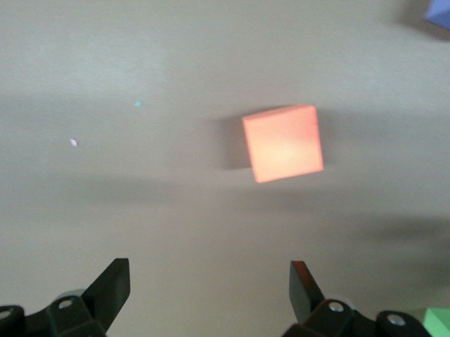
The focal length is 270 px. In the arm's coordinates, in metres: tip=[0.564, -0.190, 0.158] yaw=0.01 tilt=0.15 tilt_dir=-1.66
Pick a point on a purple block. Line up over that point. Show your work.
Purple block: at (438, 13)
Spot straight below the gripper: (220, 191)
Error right in the picture ≈ 0.213 m
Error up in the picture ≈ 0.179 m
Picture right, in the arm's axes = (cos(yaw), sin(yaw)) = (cos(0.01), sin(0.01)) = (1.000, 0.010)
Picture up, in the arm's axes = (-sin(yaw), cos(yaw)) = (-0.010, 1.000)
Move = error right × picture right + error up × picture up = 0.213 × (1.000, 0.010) + 0.179 × (-0.010, 1.000) = (0.211, 0.181) m
Goal = tip + move = (0.564, -0.190) + (0.211, 0.181) = (0.775, -0.009) m
Distance to move = √(0.211² + 0.181²) = 0.278 m
Lined up already (within 0.02 m)? 0.278 ≥ 0.02, so no
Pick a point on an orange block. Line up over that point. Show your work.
Orange block: at (283, 140)
Spot straight below the gripper: (220, 191)
Error right in the picture ≈ 0.063 m
Error up in the picture ≈ 0.066 m
Picture right, in the arm's axes = (cos(yaw), sin(yaw)) = (cos(0.01), sin(0.01)) = (1.000, 0.010)
Picture up, in the arm's axes = (-sin(yaw), cos(yaw)) = (-0.010, 1.000)
Move = error right × picture right + error up × picture up = 0.063 × (1.000, 0.010) + 0.066 × (-0.010, 1.000) = (0.062, 0.067) m
Goal = tip + move = (0.564, -0.190) + (0.062, 0.067) = (0.626, -0.123) m
Distance to move = √(0.062² + 0.067²) = 0.091 m
Lined up already (within 0.02 m)? 0.091 ≥ 0.02, so no
